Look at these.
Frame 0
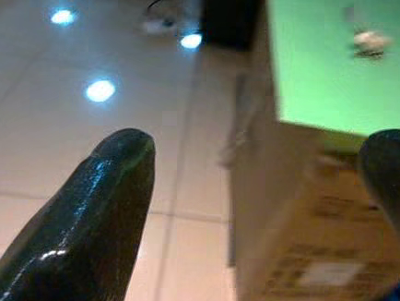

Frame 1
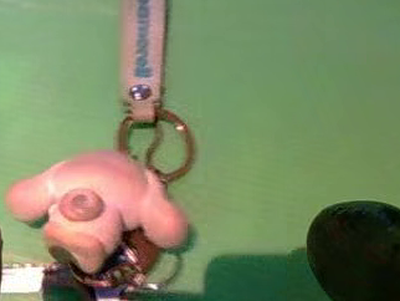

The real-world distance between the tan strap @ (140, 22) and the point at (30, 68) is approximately 4.1 cm.
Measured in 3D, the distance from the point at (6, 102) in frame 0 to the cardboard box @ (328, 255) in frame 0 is 90.0 cm.
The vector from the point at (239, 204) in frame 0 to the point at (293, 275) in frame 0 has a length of 23.0 cm.
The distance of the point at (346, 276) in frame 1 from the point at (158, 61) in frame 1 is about 10.1 cm.
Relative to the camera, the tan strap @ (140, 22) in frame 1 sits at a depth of 17.6 cm.
